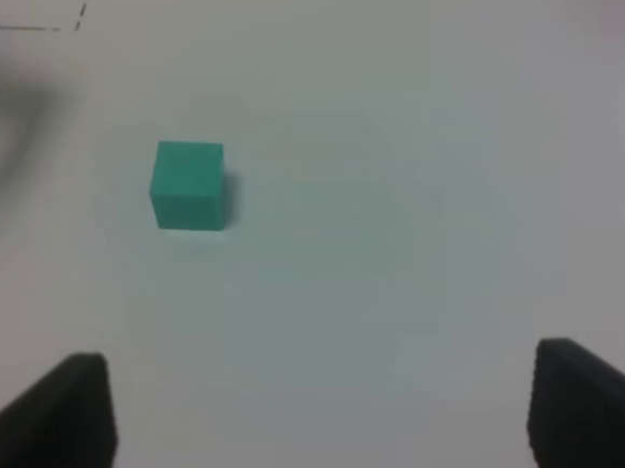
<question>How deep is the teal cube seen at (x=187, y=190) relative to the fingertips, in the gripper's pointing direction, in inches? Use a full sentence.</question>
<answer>Measured along the approach axis, the fingertips are short of the teal cube seen at (x=187, y=190) by 9.9 inches.</answer>
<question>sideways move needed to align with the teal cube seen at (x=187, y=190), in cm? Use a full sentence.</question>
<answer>The TCP must translate sideways to align with the teal cube seen at (x=187, y=190), by 5.7 centimeters left.</answer>
